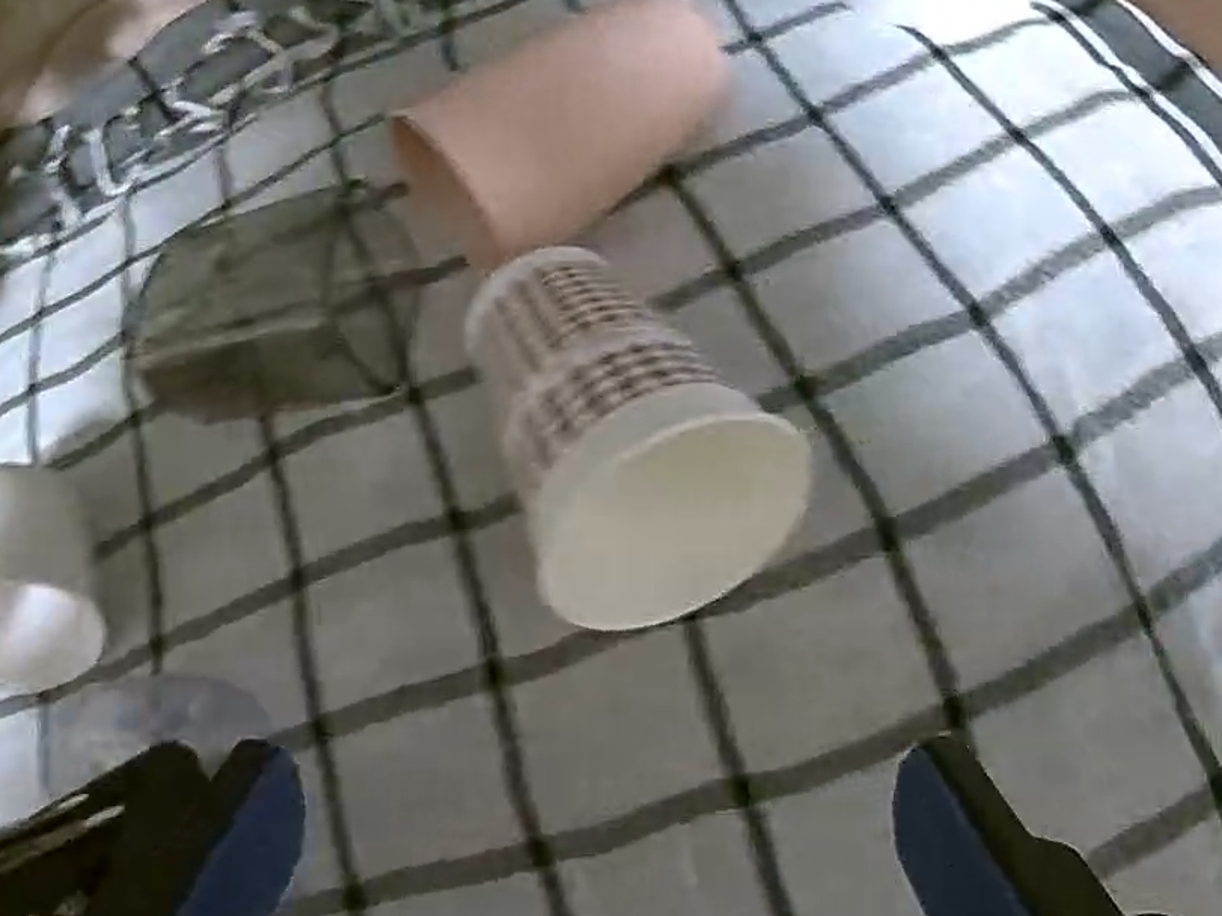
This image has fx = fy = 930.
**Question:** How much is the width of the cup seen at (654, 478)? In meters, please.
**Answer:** It measures about 0.058 m.

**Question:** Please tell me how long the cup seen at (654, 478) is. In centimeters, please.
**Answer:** Around 10.2 cm long.

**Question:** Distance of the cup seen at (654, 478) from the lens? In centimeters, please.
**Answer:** Close to 21.2 cm.

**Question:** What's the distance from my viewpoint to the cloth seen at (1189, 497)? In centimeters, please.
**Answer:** I'd say 22.2 cm.

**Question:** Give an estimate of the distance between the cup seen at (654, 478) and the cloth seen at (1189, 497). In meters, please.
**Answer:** Around 0.153 m.

